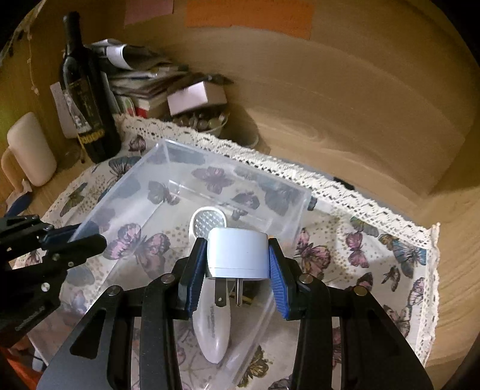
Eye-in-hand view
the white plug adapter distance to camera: 0.100 meters
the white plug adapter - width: 0.036 meters
